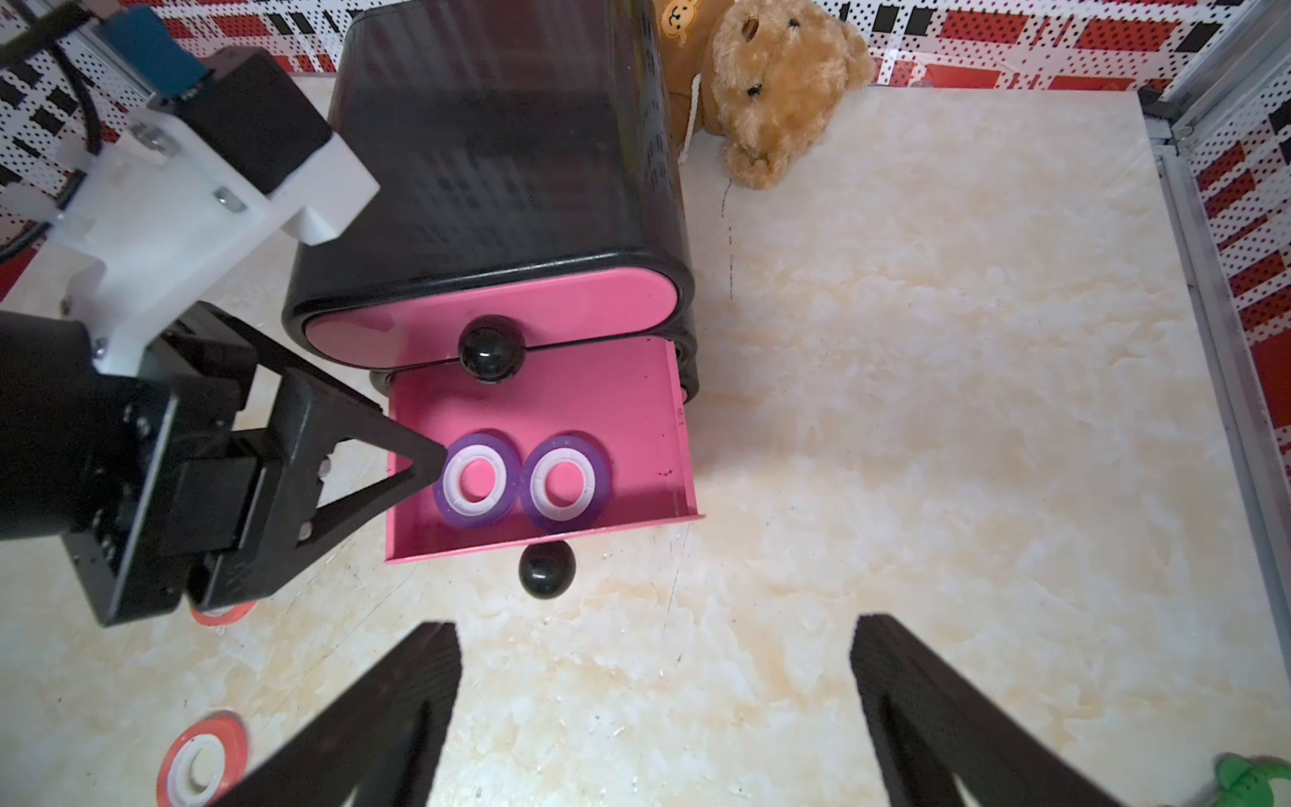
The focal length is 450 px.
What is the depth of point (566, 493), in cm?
25.7
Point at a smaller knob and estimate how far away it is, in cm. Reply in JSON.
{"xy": [491, 346], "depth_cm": 20.7}
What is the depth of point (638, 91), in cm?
24.7
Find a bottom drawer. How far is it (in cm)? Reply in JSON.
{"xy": [602, 393], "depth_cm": 26.8}
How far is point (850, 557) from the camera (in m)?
0.32
